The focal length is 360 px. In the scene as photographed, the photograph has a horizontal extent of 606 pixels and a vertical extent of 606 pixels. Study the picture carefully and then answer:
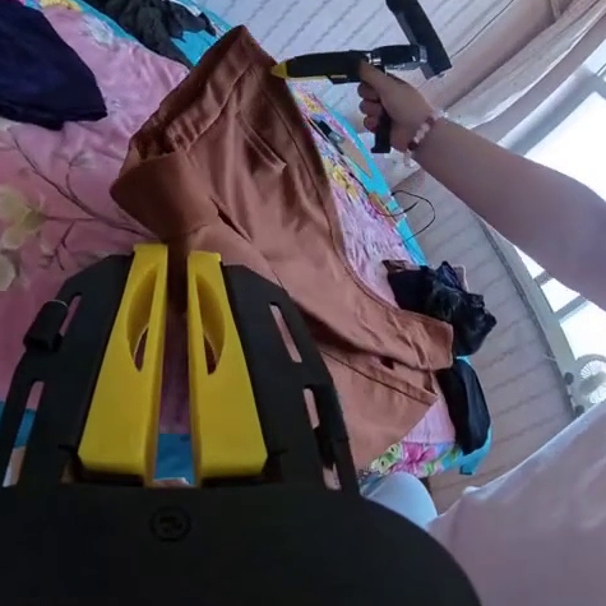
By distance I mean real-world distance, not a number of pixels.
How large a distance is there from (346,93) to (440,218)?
100.4cm

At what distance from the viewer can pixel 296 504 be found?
5.8cm

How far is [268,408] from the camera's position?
3.04 inches

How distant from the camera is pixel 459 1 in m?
1.680

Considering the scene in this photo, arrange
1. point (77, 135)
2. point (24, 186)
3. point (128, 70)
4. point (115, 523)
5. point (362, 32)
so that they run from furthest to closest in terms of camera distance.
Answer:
1. point (362, 32)
2. point (128, 70)
3. point (77, 135)
4. point (24, 186)
5. point (115, 523)

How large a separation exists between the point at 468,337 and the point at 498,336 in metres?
0.939

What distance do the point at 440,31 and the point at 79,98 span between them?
2335mm

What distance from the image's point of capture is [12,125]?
11.77 inches

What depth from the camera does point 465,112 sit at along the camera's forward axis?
2125 mm

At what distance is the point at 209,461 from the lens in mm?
65

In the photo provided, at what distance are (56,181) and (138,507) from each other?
1.374 feet

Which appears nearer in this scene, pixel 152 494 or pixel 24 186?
pixel 152 494

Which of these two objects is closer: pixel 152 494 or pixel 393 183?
pixel 152 494

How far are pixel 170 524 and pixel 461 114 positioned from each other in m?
2.673

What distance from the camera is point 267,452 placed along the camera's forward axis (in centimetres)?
7.0

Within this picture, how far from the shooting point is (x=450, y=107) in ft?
7.393

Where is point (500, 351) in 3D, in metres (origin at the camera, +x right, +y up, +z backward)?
(1.089, -0.286, -1.890)

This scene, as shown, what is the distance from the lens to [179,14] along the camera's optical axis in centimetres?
95.5

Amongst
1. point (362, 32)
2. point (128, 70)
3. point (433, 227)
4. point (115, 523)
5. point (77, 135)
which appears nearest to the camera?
point (115, 523)

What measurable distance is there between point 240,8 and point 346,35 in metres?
0.648

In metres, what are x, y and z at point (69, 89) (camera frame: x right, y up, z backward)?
(-0.324, 0.309, -0.379)

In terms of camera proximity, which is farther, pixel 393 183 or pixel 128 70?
pixel 393 183

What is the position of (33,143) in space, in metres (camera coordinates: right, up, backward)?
(-0.320, 0.191, -0.320)
